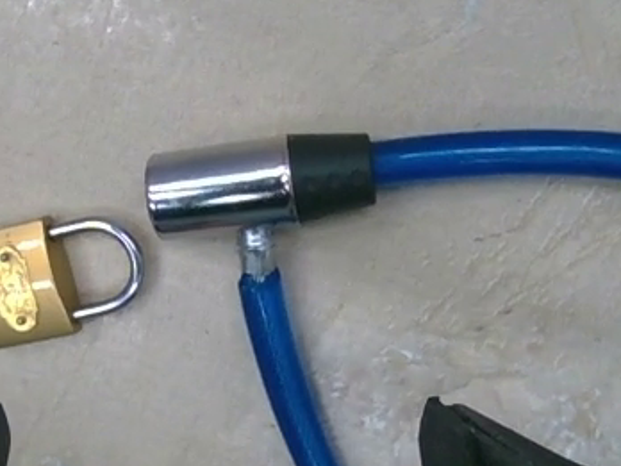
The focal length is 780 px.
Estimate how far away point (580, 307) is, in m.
0.215
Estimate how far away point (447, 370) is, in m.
0.226
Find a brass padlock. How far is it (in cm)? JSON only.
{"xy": [13, 259], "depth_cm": 23.3}
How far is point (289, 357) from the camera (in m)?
0.223
